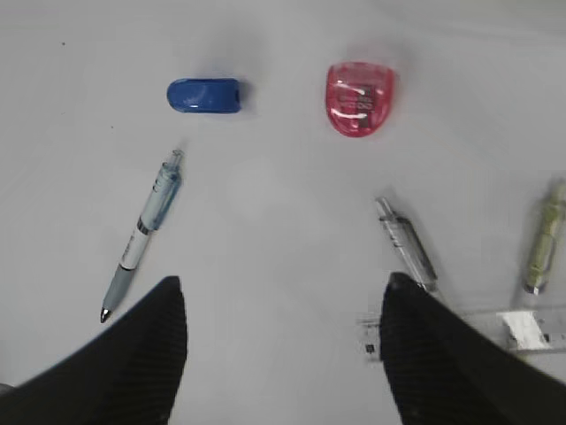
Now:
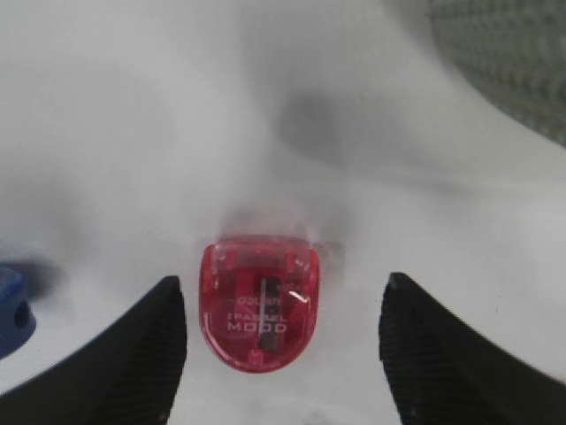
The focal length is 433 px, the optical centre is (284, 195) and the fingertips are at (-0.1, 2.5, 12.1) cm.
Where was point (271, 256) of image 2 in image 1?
[366, 70]
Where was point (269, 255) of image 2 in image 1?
[365, 69]
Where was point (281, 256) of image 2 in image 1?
[372, 70]
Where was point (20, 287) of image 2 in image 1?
[236, 82]
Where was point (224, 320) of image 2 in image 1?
[338, 104]
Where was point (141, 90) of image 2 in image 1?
out of view
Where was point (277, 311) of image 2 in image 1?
[368, 101]
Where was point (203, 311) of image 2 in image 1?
[327, 99]
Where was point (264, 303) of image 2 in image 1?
[361, 95]
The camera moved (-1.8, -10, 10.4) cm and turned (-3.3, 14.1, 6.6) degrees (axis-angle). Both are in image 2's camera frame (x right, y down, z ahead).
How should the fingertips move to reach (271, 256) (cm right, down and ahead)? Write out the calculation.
Same point in image 1: (366, 70)
Lens distortion: small
With the camera's turn undone = (366, 70) rotated by (3.3, -14.1, -6.6) degrees = (243, 42)
Parallax in y = 42 - 256 = -214 px
Pixels from centre = 42 - 195 = -153 px
Depth = (focal length * move down - pixels from centre * move ahead) / parallax = (433 * (-10) - (-153) * 10.4) / (-214) = (-4330 - (-1591.2)) / (-214) = -2738.8 / (-214) = 12.8 cm
Right of the camera = (x - centre x) * depth / focal length = (271 - 284) * 12.8 / 433 = -0.4 cm
Down from the camera = (y - centre y) * depth / focal length = (256 - 195) * 12.8 / 433 = 1.8 cm
Offset = (right, down, depth) - fingertips = (-0.4, 1.8, 12.8) - (-0.1, 2.5, 12.1) = (-0.3, -0.7, 0.7) cm
If I closed now, would that point be between the fingertips? maybe
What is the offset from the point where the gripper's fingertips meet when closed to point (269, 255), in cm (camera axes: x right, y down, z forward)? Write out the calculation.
Same point in image 1: (365, 69)
Lens distortion: small
With the camera's turn undone = (365, 69) rotated by (3.3, -14.1, -6.6) degrees = (242, 41)
Parallax in y = 41 - 255 = -214 px
Pixels from centre = 41 - 195 = -154 px
Depth = (focal length * move down - pixels from centre * move ahead) / parallax = (433 * (-10) - (-154) * 10.4) / (-214) = (-4330 - (-1601.6)) / (-214) = -2728.4 / (-214) = 12.7 cm
Right of the camera = (x - centre x) * depth / focal length = (269 - 284) * 12.7 / 433 = -0.4 cm
Down from the camera = (y - centre y) * depth / focal length = (255 - 195) * 12.7 / 433 = 1.8 cm
Offset = (right, down, depth) - fingertips = (-0.4, 1.8, 12.7) - (-0.1, 2.5, 12.1) = (-0.3, -0.7, 0.6) cm
If I closed now, would that point be between the fingertips? maybe
